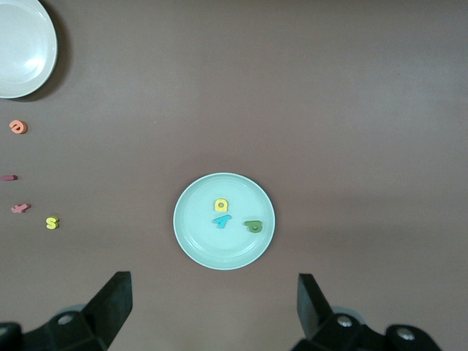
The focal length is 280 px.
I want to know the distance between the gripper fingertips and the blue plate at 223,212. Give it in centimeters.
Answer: 40.6 centimeters.
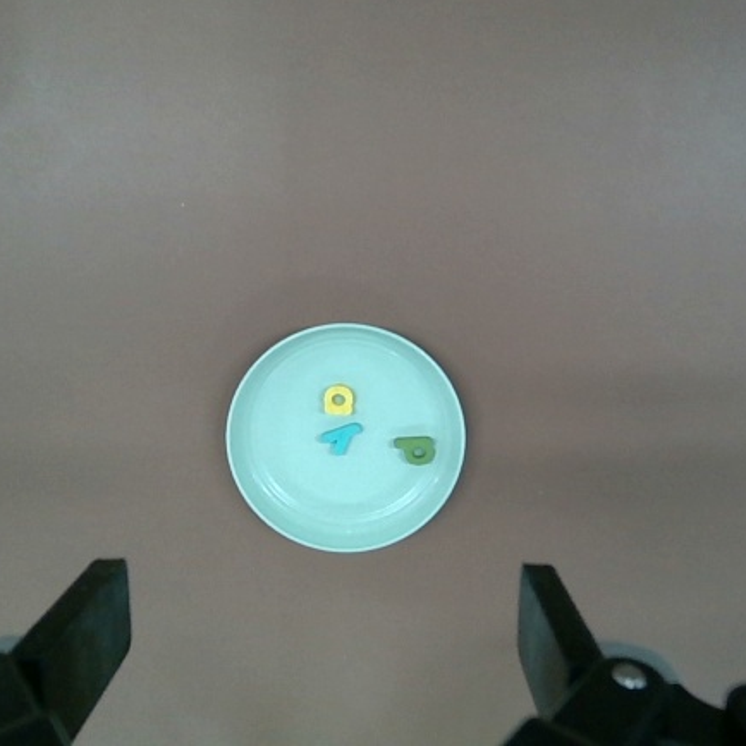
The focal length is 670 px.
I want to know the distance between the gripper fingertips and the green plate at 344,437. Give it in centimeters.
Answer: 40.7 centimeters.
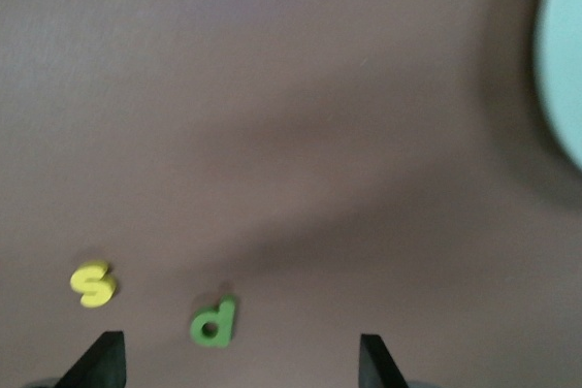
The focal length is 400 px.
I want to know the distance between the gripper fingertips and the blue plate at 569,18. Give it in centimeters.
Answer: 22.6 centimeters.
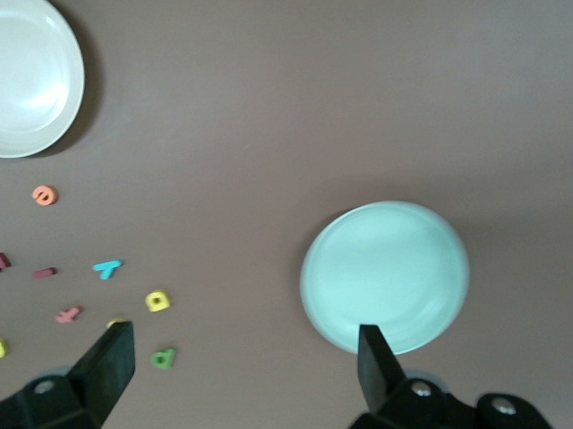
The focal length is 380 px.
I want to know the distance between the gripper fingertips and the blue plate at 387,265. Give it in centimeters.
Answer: 35.5 centimeters.
